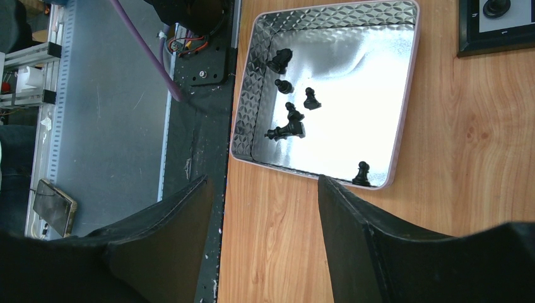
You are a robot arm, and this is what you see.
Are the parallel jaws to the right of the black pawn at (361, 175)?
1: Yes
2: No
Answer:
2
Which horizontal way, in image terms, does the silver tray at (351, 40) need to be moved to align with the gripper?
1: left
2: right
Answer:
1
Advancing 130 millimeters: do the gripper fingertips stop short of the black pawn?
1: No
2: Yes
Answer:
1
